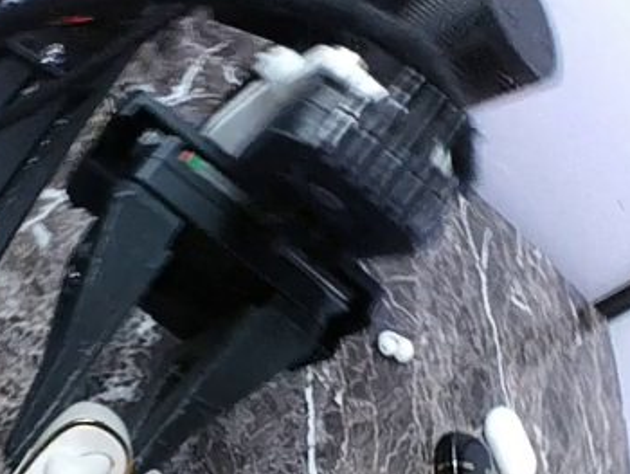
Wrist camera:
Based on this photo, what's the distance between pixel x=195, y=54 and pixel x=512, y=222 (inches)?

20 inches

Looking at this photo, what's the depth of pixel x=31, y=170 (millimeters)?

318 millimeters

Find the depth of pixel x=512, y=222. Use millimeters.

805 millimeters

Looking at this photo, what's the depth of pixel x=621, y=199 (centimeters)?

75 centimeters

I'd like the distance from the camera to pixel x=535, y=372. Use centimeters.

59 centimeters

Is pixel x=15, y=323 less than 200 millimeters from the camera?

no

